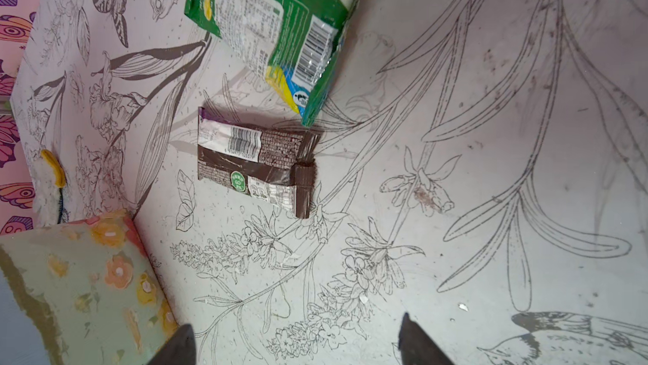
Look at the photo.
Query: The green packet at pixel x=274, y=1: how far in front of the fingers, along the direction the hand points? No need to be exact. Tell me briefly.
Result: Something like 0.13 metres.
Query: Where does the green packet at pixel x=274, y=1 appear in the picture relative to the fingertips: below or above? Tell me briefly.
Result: In the picture, the green packet at pixel x=274, y=1 is above the fingertips.
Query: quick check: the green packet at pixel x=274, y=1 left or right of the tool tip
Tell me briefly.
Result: That's left.
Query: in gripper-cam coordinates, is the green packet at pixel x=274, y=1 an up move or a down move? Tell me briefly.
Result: The answer is up.
